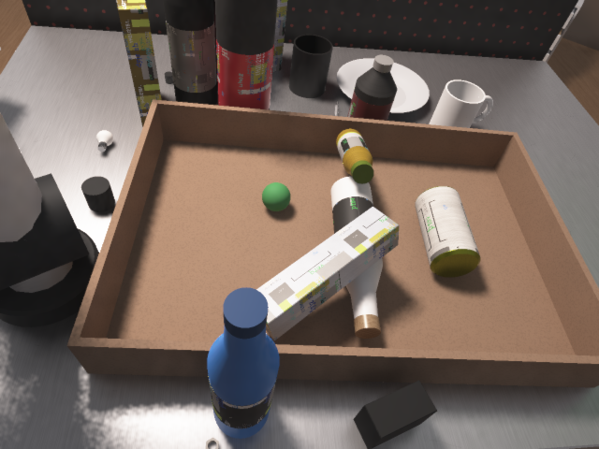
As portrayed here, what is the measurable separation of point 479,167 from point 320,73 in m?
0.34

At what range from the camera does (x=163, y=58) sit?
0.87 m

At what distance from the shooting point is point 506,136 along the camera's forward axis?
71.2cm

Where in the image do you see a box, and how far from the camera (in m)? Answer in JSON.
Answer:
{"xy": [139, 52], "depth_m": 0.626}

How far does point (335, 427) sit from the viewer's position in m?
0.46

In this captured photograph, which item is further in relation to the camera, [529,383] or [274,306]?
[529,383]

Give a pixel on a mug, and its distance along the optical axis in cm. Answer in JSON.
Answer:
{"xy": [460, 109], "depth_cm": 74.6}

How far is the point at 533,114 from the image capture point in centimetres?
89.6

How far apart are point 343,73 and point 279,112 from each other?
26.8cm

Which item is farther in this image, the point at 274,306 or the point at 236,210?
the point at 236,210

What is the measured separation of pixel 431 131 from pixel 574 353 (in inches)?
14.99

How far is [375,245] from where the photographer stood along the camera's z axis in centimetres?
49.4

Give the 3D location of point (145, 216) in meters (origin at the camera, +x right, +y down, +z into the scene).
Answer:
(-0.220, -0.011, 0.604)

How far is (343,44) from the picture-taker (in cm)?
100.4

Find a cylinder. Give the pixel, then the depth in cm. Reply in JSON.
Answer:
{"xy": [98, 194], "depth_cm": 57.8}

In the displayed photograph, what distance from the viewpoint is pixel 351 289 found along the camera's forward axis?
527 mm

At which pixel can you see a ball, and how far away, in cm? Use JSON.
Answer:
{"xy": [276, 196], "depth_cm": 60.7}

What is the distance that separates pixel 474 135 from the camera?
70.9 cm

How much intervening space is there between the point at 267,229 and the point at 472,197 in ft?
1.16

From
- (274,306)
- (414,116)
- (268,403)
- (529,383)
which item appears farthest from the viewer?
(414,116)

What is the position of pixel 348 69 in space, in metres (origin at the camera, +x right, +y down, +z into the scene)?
(0.103, -0.324, 0.887)
